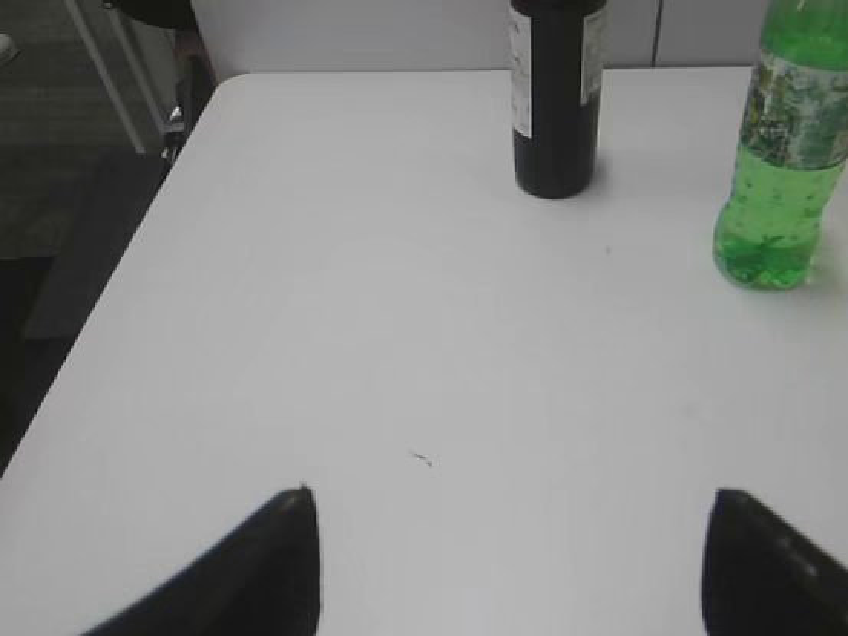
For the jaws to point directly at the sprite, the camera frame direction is up.
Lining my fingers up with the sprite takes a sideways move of 14 cm to the right.
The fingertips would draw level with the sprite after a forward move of 29 cm.
